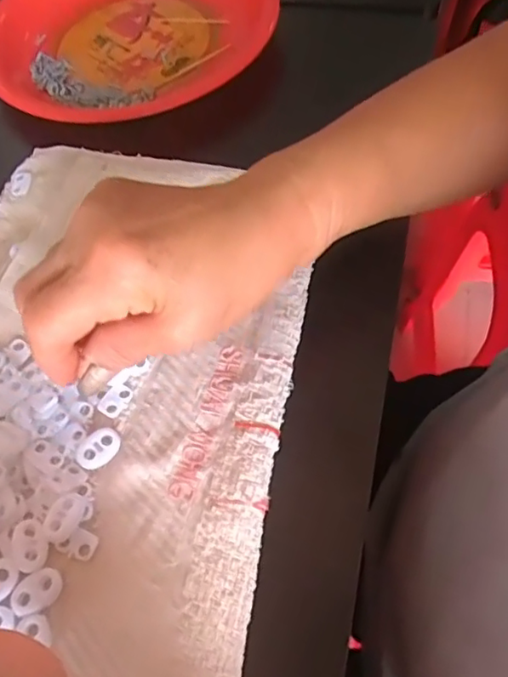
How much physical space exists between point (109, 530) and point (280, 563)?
1.325ft

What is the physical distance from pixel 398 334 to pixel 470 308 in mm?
171

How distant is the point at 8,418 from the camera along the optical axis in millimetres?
281

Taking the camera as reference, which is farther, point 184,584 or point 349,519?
point 349,519

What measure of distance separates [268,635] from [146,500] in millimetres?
407

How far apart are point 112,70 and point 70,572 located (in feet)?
1.18

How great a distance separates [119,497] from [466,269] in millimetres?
913

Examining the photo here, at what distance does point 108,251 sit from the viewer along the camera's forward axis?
0.669ft

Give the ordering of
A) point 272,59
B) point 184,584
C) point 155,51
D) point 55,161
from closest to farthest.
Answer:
point 184,584
point 55,161
point 155,51
point 272,59

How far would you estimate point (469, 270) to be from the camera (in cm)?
104.7

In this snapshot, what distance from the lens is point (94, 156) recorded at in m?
0.38

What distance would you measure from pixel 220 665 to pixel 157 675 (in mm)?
25

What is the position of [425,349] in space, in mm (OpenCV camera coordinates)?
(326, 19, 1116)

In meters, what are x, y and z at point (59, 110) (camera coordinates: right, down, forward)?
(-0.136, -0.159, 0.390)

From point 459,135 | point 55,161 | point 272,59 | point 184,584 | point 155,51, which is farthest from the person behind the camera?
point 272,59

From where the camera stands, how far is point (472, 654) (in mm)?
253

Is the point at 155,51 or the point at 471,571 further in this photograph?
the point at 155,51

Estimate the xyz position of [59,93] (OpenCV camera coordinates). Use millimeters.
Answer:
(-147, -186, 424)

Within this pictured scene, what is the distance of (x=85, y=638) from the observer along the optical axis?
24.2 cm

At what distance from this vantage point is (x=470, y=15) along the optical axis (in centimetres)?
109.4

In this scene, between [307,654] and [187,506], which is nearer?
[187,506]

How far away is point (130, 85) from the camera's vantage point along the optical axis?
42.3cm

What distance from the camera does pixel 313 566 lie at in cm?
62.7
